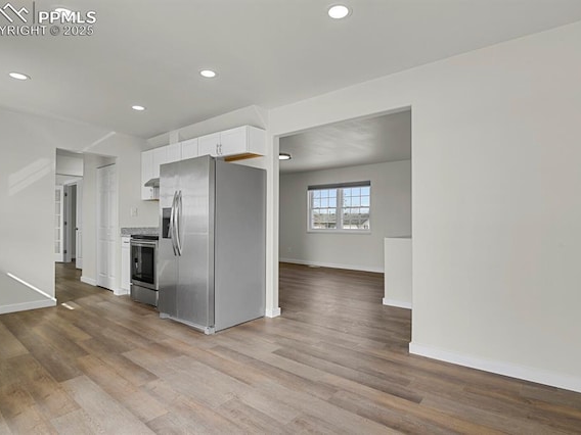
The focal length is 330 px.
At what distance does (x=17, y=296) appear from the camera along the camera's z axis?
4.28 metres

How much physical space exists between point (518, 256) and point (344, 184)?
6132 mm

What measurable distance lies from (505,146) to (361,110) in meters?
1.33

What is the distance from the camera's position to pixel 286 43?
2571 millimetres

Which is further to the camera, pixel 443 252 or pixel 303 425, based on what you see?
pixel 443 252

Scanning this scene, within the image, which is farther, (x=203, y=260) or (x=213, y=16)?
(x=203, y=260)

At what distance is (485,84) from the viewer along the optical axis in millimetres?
2597

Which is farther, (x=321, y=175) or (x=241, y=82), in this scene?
(x=321, y=175)

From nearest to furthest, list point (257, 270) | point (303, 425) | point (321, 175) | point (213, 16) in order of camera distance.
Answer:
point (303, 425)
point (213, 16)
point (257, 270)
point (321, 175)

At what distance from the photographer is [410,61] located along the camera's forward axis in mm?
2830

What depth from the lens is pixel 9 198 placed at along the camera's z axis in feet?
14.1

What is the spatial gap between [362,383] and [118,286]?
14.4ft

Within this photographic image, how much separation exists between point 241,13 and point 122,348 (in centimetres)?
295

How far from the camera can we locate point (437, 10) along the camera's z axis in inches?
84.2

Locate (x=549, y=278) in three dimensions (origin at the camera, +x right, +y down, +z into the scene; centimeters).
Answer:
(186, 44, 233)

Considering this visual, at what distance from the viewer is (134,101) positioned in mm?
3898

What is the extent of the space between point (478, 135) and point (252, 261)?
2.64 metres

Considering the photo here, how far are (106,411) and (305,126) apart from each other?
3093 millimetres

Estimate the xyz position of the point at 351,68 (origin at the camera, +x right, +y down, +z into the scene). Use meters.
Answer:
(0.55, -1.35, 2.96)

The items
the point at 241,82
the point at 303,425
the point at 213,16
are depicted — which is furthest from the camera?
the point at 241,82

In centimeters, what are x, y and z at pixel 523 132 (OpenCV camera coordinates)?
(174, -64, 243)

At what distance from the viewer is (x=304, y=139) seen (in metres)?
5.52

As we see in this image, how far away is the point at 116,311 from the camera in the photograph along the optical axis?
4278 mm
